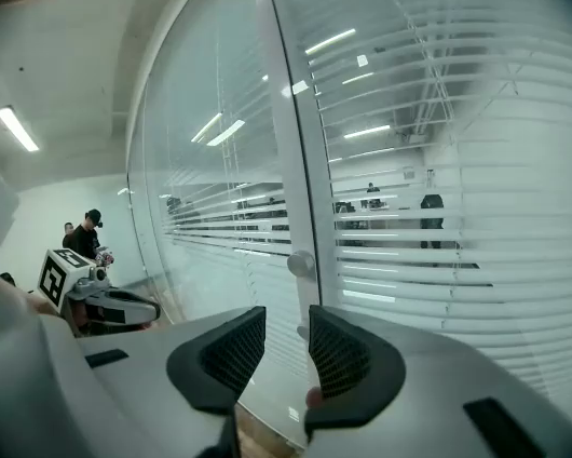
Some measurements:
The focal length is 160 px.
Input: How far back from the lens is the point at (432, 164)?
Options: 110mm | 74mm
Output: 110mm
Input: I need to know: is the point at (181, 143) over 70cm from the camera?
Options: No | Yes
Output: No
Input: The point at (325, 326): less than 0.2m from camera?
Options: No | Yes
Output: Yes
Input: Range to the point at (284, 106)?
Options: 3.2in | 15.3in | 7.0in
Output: 7.0in
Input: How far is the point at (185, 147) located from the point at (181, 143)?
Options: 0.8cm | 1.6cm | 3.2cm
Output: 3.2cm
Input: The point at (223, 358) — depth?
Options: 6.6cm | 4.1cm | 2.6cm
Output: 6.6cm
